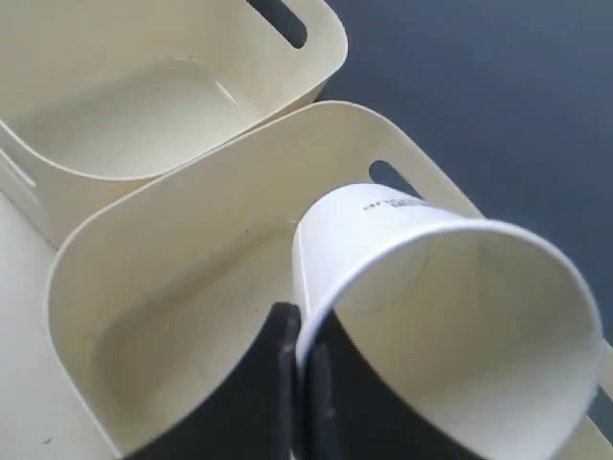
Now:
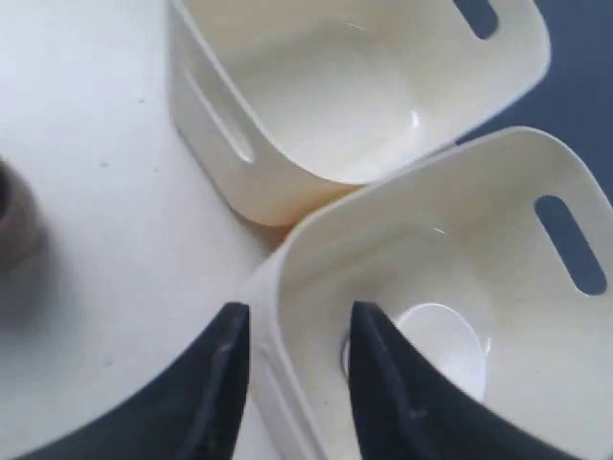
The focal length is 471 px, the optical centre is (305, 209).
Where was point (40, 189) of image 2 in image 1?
out of view
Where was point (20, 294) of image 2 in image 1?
out of view
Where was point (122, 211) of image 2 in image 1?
out of view
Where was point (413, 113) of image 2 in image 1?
hidden
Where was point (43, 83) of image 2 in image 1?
out of view
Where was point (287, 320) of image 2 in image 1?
[142, 357]
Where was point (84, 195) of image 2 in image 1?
out of view
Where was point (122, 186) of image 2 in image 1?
out of view
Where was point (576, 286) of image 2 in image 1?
hidden
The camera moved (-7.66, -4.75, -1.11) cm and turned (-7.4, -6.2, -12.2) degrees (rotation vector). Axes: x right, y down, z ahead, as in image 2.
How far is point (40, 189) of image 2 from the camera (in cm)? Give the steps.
In image 1: out of view, so can't triangulate
Depth ≈ 32.1 cm
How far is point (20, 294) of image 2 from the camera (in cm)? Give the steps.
In image 1: out of view, so can't triangulate
Depth ≈ 30.1 cm
